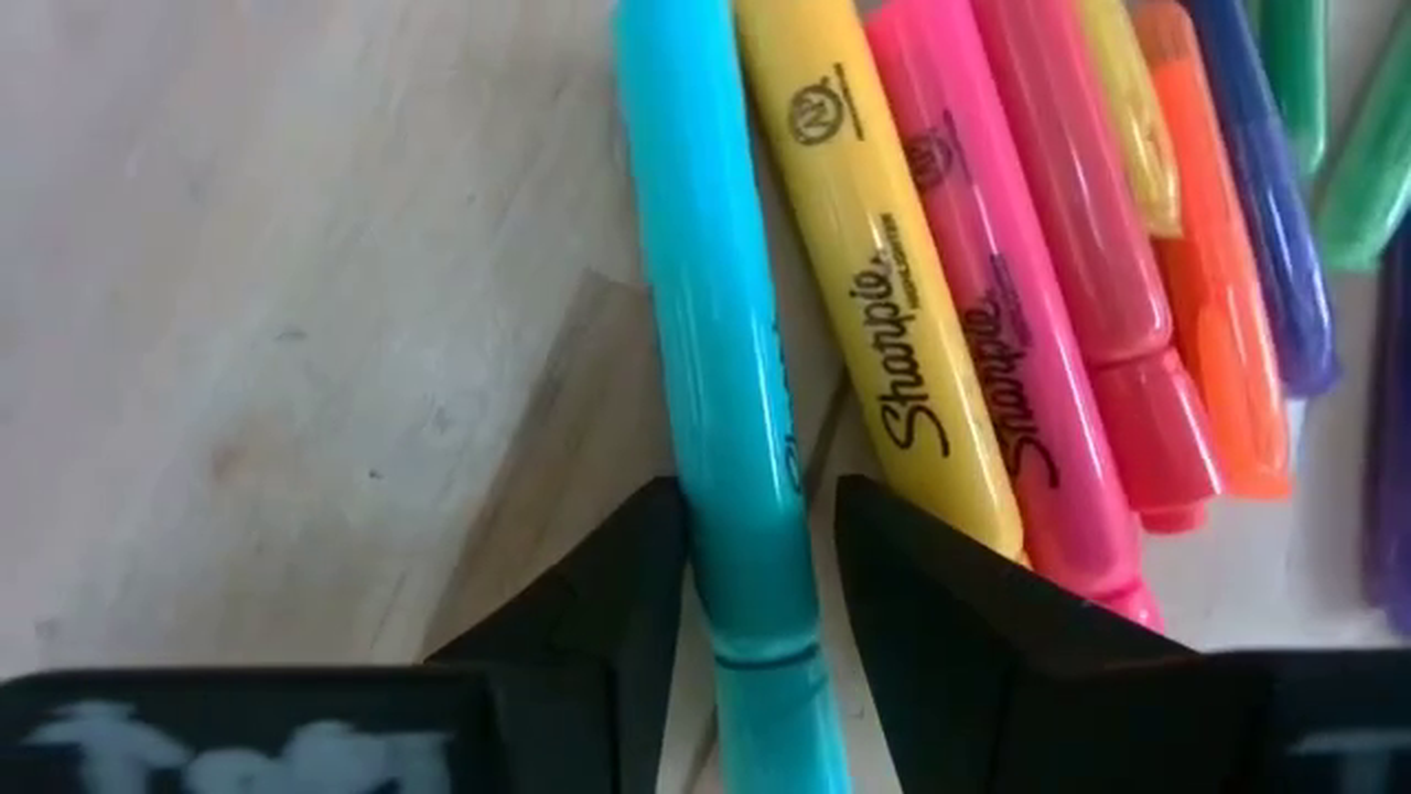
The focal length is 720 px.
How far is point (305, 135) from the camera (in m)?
0.092
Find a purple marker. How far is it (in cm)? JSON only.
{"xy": [1277, 201], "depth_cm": 11.6}
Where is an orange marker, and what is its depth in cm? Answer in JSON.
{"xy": [1211, 290], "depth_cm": 10.8}
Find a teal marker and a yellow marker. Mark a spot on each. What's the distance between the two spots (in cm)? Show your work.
Teal marker: at (711, 420), depth ≈ 8.6 cm
Yellow marker: at (865, 265), depth ≈ 9.0 cm
Difference in the image plane ≈ 2.7 cm
Depth difference = 9.0 - 8.6 = 0.4 cm
Straight-line distance = √(difference in the image plane² + depth difference²) = √(2.7² + 0.4²) = 2.7 cm
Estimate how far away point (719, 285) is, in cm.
8.5
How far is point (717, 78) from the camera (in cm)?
8.6
